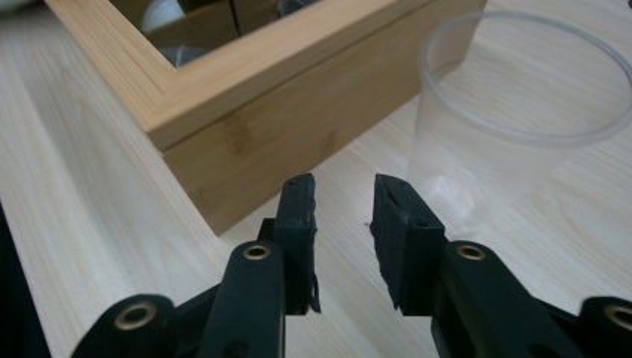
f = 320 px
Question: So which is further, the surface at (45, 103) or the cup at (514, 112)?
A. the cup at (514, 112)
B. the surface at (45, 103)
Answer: B

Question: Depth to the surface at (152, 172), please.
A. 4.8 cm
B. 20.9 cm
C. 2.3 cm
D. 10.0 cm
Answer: B

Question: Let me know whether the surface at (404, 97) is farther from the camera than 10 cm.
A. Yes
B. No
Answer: A

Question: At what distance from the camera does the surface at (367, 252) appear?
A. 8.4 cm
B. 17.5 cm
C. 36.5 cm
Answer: B

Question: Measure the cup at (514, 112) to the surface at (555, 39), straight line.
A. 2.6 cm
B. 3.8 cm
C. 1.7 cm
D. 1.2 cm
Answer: B

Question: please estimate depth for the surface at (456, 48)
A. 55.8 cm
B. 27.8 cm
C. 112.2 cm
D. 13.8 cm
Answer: D

